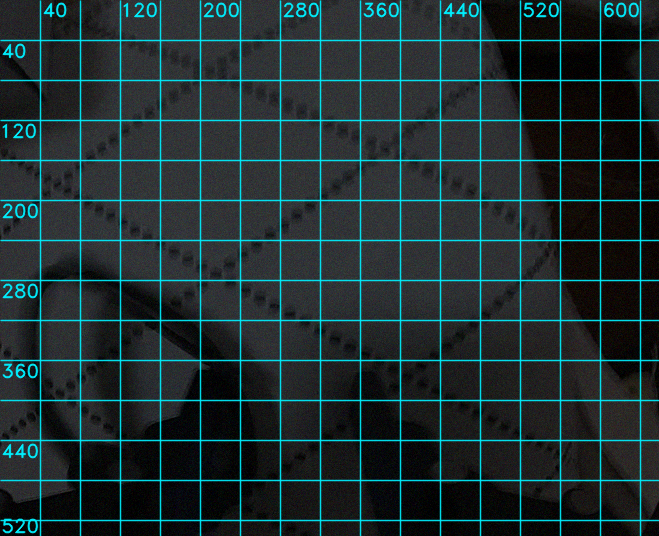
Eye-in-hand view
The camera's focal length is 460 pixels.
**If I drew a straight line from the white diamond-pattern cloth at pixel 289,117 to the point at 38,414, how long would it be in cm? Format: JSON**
{"value_cm": 12.6}

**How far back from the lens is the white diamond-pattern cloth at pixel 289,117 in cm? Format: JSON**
{"value_cm": 14.0}

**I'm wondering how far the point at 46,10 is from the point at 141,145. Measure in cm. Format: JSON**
{"value_cm": 7.6}

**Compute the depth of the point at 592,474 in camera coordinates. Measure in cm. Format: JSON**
{"value_cm": 16.0}

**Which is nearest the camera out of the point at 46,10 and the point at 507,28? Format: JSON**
{"value": "point at 46,10"}

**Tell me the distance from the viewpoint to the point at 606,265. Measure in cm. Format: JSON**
{"value_cm": 61.6}

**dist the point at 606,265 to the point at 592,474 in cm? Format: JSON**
{"value_cm": 55.9}

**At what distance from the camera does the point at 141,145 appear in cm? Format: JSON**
{"value_cm": 13.6}

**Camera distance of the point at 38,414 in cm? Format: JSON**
{"value_cm": 12.2}

